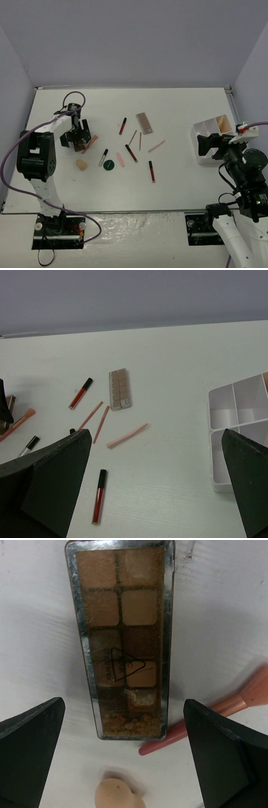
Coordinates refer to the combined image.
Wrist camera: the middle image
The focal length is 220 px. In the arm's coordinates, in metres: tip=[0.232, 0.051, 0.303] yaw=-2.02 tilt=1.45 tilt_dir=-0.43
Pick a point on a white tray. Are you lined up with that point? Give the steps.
White tray: at (217, 462)
Where the gripper would land if it went straight down: (189, 507)
Gap right in the image: about 0.061 m
Gap up in the image: about 0.077 m
Image right, in the arm's axes = (cos(yaw), sin(yaw)) = (cos(-2.02), sin(-2.02)) = (-0.434, -0.901)
Image up, in the arm's axes = (-sin(yaw), cos(yaw)) = (0.901, -0.434)
Move = gap right * image right + gap up * image up = 0.061 * (-0.434, -0.901) + 0.077 * (0.901, -0.434) = (0.043, -0.088) m
Goal = tip + move = (0.232, 0.051) + (0.043, -0.088) = (0.275, -0.037) m
Length of the move = sqrt(0.043^2 + (-0.088)^2) = 0.098 m
Lined up (within 0.02 m)? 0.098 >= 0.02, so no
